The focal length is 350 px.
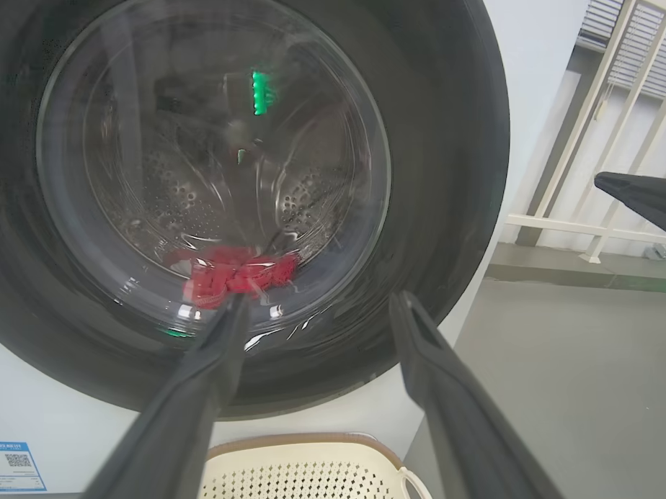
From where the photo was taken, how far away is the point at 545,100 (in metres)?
0.347

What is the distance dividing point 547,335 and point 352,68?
45.52 inches

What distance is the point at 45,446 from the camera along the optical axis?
1.295 feet

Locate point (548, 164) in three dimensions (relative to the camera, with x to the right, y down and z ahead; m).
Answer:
(0.864, -0.339, 1.426)

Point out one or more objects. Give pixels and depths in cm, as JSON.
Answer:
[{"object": "washing machine door", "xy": [197, 195], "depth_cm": 37.6}, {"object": "clothes", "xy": [236, 273], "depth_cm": 42.1}]

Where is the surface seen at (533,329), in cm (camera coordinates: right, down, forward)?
(65.8, 26.4, 114.0)

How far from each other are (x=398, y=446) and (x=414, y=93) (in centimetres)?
50.4

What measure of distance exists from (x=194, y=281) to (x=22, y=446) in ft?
0.989

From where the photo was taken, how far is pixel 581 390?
89.4 centimetres

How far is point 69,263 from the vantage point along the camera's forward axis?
31.0 centimetres

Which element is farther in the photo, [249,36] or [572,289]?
[572,289]

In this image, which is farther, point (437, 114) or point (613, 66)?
point (613, 66)

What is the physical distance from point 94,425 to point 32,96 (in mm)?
365

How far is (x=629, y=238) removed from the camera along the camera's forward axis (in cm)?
152.8

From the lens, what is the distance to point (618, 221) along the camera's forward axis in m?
1.506

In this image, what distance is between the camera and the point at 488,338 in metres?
1.057

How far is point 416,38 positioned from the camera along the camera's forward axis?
26.1cm

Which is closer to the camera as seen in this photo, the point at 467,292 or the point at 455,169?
the point at 455,169
